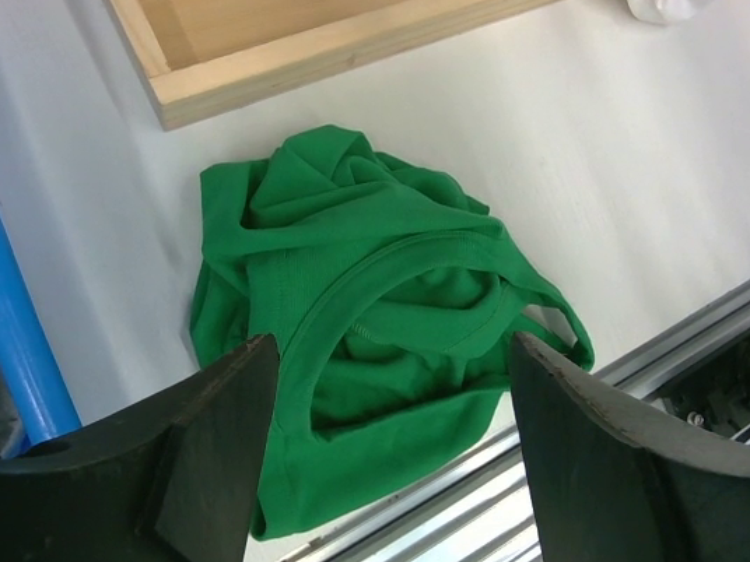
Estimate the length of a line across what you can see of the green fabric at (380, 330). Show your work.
Real size ≈ 23.8 cm
Opposite edges: (306, 133), (433, 469)
Size in pixels = sqrt((433 - 306)^2 + (469 - 133)^2) = 359 px
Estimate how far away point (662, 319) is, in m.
0.468
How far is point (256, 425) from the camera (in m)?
0.129
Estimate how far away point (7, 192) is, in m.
0.317
